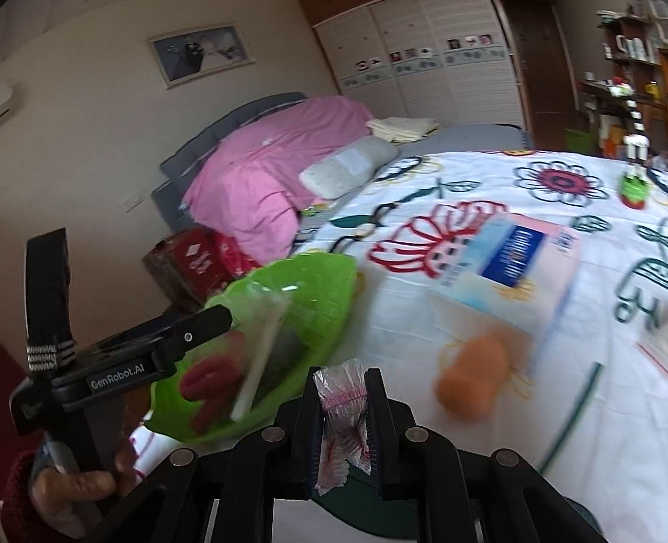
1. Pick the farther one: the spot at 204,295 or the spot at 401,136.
spot at 401,136
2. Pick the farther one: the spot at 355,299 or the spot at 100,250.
spot at 100,250
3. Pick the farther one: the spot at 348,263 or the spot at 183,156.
spot at 183,156
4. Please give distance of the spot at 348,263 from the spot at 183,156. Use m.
2.09
